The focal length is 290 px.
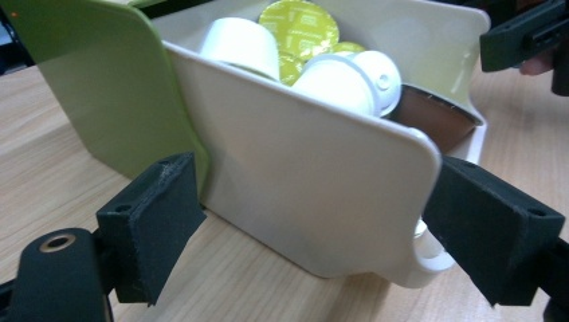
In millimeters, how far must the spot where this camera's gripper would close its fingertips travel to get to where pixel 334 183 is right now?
11

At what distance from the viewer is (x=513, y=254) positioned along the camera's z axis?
0.207 ft

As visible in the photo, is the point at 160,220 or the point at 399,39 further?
the point at 399,39

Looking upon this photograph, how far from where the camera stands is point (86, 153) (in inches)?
9.45

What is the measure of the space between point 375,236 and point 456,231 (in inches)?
1.45

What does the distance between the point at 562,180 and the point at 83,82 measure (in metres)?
0.337

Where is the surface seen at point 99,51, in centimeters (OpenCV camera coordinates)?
(-8.5, -5.1, 13.4)

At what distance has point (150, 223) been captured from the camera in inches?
2.65

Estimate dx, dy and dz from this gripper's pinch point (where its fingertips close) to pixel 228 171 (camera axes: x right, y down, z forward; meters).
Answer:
(-0.038, -0.001, 0.032)

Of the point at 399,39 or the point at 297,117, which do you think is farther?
the point at 399,39

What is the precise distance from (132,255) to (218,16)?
0.139m

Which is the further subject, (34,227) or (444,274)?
(34,227)

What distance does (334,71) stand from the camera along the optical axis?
141 millimetres

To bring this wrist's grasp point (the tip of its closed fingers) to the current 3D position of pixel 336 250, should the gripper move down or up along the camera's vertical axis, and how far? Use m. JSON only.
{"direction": "down", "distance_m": 0.035}

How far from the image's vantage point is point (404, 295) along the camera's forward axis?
15.7 centimetres

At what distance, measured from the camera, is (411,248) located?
0.343ft

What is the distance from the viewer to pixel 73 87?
6.93 inches

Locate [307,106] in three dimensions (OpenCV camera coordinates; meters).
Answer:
(0.008, -0.017, 0.091)

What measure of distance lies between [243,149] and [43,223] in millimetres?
161

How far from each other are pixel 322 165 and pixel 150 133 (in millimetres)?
100

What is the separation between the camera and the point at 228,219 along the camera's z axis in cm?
18.2

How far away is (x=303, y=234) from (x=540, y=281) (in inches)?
3.59

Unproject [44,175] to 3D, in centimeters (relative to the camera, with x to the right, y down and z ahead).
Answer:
(-18.4, 1.1, 22.2)

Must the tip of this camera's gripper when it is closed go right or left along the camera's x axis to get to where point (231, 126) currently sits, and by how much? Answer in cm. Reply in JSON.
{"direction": "left", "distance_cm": 3.2}

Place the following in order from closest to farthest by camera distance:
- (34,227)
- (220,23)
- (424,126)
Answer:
(220,23) → (424,126) → (34,227)

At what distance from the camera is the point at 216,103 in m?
0.115

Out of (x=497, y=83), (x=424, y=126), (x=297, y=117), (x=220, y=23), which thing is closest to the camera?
(x=297, y=117)
